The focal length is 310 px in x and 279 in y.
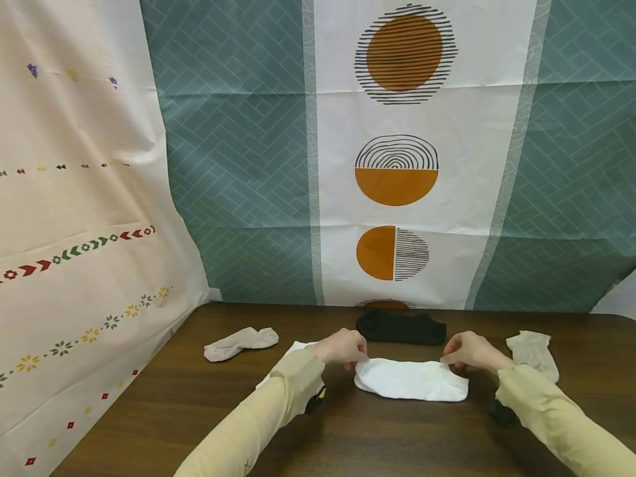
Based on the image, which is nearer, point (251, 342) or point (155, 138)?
point (155, 138)

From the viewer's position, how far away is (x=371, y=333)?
650mm

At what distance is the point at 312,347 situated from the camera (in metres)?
0.46

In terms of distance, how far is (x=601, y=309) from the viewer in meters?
0.66

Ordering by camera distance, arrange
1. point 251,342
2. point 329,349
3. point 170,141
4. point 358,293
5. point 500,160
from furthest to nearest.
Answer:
1. point 358,293
2. point 251,342
3. point 170,141
4. point 500,160
5. point 329,349

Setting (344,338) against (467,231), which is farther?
(467,231)

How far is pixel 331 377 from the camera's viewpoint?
0.55 meters

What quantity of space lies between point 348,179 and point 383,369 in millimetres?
391

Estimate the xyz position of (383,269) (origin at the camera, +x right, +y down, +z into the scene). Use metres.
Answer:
(0.142, 0.075, 0.672)

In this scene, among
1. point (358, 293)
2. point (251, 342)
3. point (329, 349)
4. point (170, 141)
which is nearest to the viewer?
point (329, 349)

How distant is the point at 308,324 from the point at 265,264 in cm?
17.6

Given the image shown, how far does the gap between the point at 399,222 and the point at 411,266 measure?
0.12 m

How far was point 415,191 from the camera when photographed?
580 mm

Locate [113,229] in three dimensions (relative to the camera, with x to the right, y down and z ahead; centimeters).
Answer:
(-36.8, -1.8, 57.7)

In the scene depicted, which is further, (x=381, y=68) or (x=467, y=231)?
(x=467, y=231)

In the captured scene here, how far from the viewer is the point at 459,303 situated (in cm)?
70.5

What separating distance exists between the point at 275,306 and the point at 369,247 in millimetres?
309

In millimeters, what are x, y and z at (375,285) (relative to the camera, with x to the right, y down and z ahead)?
(129, 117, 695)

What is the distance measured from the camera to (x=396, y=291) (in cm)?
69.9

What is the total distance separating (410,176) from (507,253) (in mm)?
250

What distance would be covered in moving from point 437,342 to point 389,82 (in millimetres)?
538

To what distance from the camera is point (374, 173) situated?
1.927ft

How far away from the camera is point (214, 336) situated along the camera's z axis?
685mm
